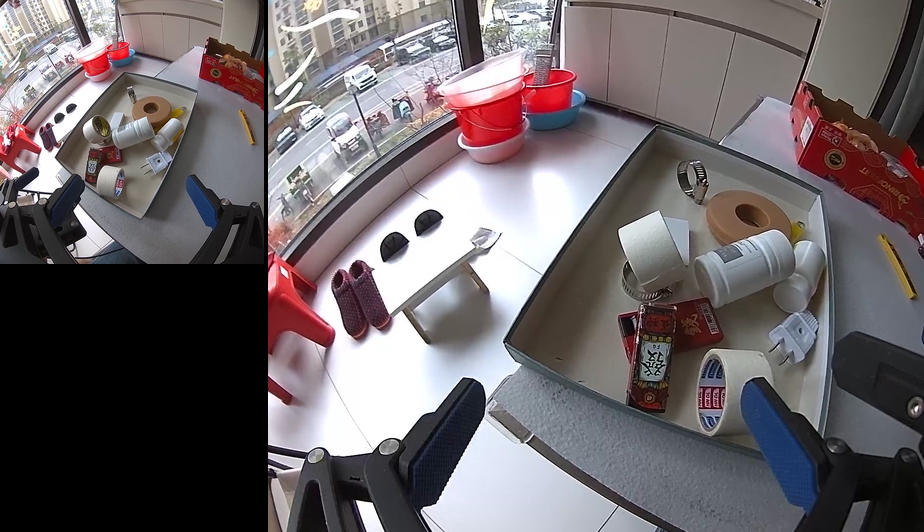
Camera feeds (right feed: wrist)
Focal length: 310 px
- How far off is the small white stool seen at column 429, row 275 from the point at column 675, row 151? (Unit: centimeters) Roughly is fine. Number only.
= 62
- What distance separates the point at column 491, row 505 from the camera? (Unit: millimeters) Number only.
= 525
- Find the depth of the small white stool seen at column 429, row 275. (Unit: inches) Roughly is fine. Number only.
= 26
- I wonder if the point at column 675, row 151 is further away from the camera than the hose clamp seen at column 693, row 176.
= yes
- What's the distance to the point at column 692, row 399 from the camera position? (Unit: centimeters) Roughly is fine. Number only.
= 18
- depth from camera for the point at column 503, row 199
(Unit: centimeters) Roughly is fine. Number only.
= 111
